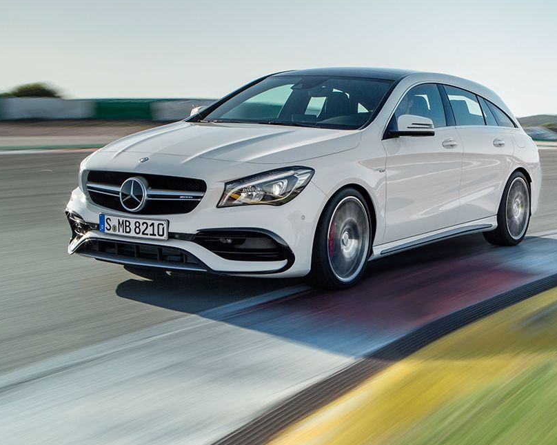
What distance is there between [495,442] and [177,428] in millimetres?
1256

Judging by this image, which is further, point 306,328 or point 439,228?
point 439,228

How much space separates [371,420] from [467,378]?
27.4 inches

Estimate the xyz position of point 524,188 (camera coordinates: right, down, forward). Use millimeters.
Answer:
(2395, -329, 8909)

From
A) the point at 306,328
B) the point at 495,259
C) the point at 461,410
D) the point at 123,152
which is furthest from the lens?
the point at 495,259

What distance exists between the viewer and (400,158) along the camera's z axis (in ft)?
22.2

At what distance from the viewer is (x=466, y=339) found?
490cm

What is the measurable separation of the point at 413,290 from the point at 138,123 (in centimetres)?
3318

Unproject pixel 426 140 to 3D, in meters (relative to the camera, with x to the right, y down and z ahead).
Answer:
(1.15, -0.64, 7.17)

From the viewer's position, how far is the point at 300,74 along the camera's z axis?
304 inches

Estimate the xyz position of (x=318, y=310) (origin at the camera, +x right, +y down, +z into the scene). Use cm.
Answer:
(25, 55, 579)

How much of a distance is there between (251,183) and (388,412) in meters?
2.37

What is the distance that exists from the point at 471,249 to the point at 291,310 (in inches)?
126

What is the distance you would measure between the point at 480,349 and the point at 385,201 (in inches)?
83.8

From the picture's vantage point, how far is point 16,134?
3200 centimetres

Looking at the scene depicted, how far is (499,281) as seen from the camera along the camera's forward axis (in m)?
6.85

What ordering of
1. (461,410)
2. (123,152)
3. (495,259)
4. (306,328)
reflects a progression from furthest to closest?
(495,259), (123,152), (306,328), (461,410)

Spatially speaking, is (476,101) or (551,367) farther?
(476,101)

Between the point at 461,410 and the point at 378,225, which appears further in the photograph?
the point at 378,225

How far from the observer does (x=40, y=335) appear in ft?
16.8

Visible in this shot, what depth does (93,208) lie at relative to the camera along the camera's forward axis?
20.3ft

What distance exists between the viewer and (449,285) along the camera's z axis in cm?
670

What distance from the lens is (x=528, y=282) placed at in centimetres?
680
